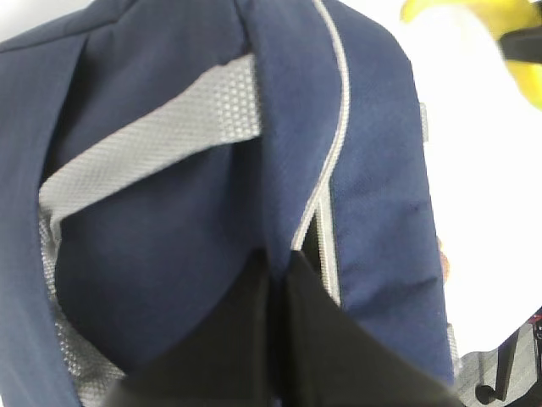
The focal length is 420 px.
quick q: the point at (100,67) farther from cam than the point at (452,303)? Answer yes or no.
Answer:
No.
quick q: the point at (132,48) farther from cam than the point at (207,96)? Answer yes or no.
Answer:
Yes.
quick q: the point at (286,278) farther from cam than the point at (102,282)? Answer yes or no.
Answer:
No.
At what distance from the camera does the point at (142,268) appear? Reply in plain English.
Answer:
The distance from the camera to the point at (142,268) is 132 mm.
